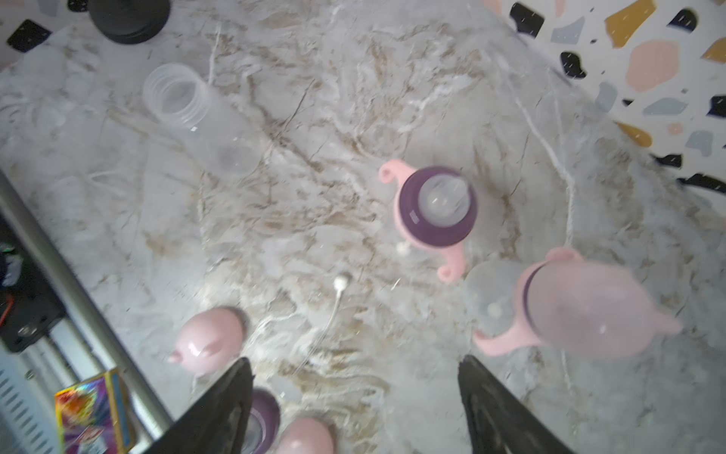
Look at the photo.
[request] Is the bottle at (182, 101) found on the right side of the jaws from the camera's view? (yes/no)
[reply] no
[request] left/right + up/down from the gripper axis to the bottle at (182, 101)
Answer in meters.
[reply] left: 0.17 meters; up: 0.08 meters
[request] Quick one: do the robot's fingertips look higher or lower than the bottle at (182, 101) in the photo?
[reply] lower
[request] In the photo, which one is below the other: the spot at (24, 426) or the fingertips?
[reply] the spot at (24, 426)
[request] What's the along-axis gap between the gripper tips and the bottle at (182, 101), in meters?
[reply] approximately 0.20 meters
